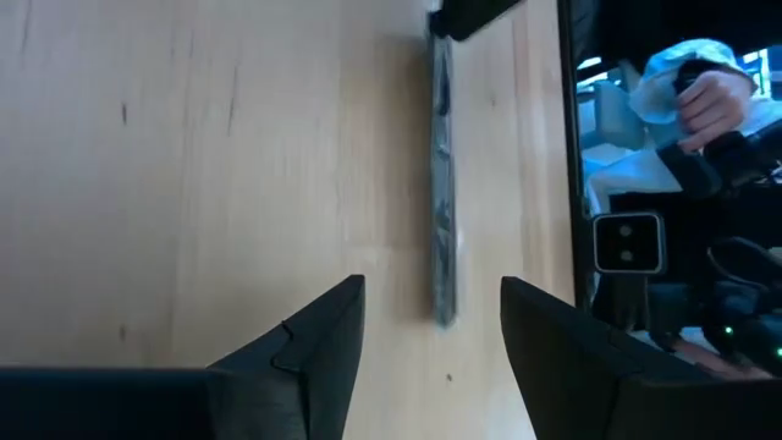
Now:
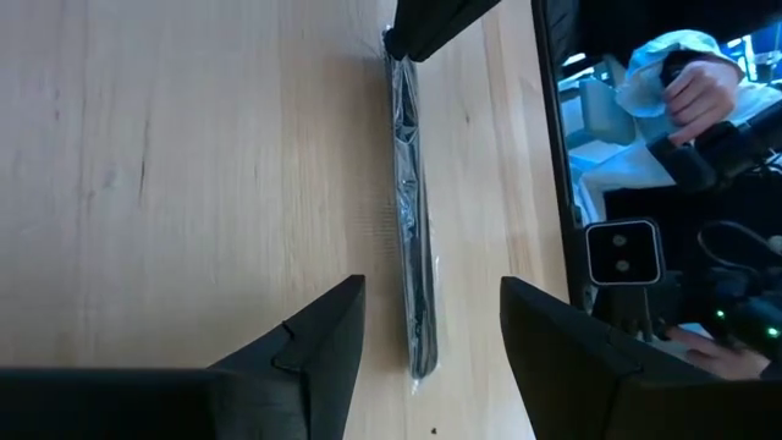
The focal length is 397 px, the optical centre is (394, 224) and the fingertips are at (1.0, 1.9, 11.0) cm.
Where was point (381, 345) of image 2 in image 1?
[411, 299]
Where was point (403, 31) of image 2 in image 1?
[450, 11]
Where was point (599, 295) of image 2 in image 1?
[601, 281]
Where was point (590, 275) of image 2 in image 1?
[595, 262]
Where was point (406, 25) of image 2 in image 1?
[452, 6]
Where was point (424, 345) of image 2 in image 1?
[448, 303]
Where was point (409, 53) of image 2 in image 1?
[451, 31]
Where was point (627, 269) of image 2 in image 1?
[630, 259]
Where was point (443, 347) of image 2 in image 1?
[463, 307]
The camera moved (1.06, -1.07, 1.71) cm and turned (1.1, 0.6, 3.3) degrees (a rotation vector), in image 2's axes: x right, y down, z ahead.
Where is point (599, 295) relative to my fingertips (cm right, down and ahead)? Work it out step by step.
Same point in image 1: (601, 281)
Lens distortion: small
With the camera's turn undone = (601, 281) rotated by (-1.1, -0.6, -3.3) degrees = (599, 277)
Parallax in y = 277 − 295 = -18 px
Pixels from centre = 277 − 224 = 53 px
Depth = (focal length × move down − pixels from centre × move ahead) / parallax = (397 × (-1.07) − 53 × 1.71) / (-18) = (-424.79 − 90.63) / (-18) = -515.42 / (-18) = 28.6 cm
Right of the camera = (x − centre x) × depth / focal length = (599 − 394) × 28.6 / 397 = 14.8 cm
Down from the camera = (y − centre y) × depth / focal length = (295 − 224) × 28.6 / 397 = 5.1 cm
Offset = (right, down, depth) − fingertips = (14.8, 5.1, 28.6) − (1.0, 1.9, 11.0) = (13.8, 3.2, 17.6) cm
Between the fingers? no
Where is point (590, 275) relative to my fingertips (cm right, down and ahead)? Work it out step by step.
Same point in image 1: (595, 262)
Lens distortion: small
With the camera's turn undone = (595, 262) rotated by (-1.1, -0.6, -3.3) degrees = (592, 258)
Parallax in y = 258 − 275 = -17 px
Pixels from centre = 258 − 224 = 34 px
Depth = (focal length × move down − pixels from centre × move ahead) / parallax = (397 × (-1.07) − 34 × 1.71) / (-17) = (-424.79 − 58.14) / (-17) = -482.93 / (-17) = 28.4 cm
Right of the camera = (x − centre x) × depth / focal length = (590 − 394) × 28.4 / 397 = 14.0 cm
Down from the camera = (y − centre y) × depth / focal length = (275 − 224) × 28.4 / 397 = 3.6 cm
Offset = (right, down, depth) − fingertips = (14.0, 3.6, 28.4) − (1.0, 1.9, 11.0) = (13.0, 1.7, 17.4) cm
Between the fingers? no
